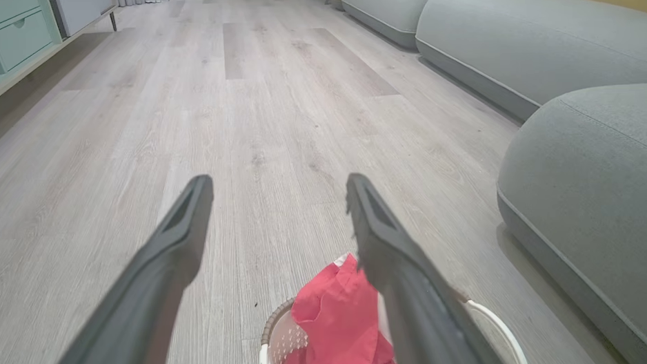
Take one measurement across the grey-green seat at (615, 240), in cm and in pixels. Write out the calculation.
Physical size ~ 42.7 cm
Opposite edges: (615, 85), (615, 346)
Size in the image = 346 - 85 = 261 px
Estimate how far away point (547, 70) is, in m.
1.04
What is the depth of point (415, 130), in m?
1.20
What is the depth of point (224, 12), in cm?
310.0
